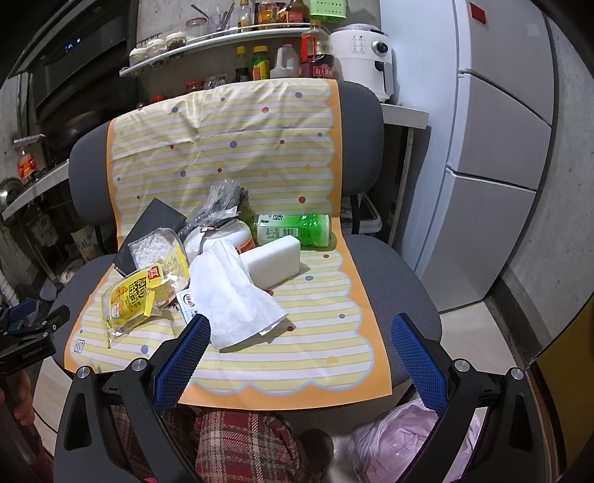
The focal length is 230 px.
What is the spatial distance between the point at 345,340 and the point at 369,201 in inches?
26.20

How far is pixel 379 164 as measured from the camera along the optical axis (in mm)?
461

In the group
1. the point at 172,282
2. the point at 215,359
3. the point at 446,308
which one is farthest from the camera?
the point at 446,308

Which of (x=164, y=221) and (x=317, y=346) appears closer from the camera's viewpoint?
(x=317, y=346)

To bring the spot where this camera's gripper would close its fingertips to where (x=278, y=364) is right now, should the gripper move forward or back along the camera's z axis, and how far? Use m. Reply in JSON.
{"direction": "forward", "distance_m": 0.142}

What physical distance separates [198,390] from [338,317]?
0.226 m

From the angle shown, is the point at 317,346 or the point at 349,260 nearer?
the point at 317,346

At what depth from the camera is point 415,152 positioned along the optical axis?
0.610m

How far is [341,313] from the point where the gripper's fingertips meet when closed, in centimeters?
22.3

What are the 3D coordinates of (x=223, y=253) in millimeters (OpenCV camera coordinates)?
(-114, 0, 332)

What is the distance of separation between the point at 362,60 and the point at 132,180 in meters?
0.751

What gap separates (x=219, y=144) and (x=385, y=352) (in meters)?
0.478

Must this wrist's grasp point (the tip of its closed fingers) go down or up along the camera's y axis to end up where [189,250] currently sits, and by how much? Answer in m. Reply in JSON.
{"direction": "up", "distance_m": 0.042}

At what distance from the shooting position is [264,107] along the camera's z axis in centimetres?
40.1

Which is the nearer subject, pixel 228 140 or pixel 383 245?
pixel 228 140

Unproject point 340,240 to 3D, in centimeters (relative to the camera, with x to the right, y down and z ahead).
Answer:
(8.9, -2.7, 49.3)

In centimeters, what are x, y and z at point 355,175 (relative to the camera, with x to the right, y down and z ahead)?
(12.3, -16.8, 46.8)

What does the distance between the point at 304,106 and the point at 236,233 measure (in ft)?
0.975

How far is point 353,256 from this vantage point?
444 mm

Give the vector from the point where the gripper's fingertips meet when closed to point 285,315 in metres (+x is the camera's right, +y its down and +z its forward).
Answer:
(-0.019, 0.045, 0.165)

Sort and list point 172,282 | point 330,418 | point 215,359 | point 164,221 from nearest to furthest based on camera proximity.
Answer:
point 215,359 → point 172,282 → point 164,221 → point 330,418

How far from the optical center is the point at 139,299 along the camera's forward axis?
289 millimetres

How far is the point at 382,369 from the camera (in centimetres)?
25.7

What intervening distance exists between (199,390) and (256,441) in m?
0.100

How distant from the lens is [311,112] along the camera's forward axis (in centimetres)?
41.2

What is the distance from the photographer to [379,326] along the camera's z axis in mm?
310

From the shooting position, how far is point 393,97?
0.645 meters
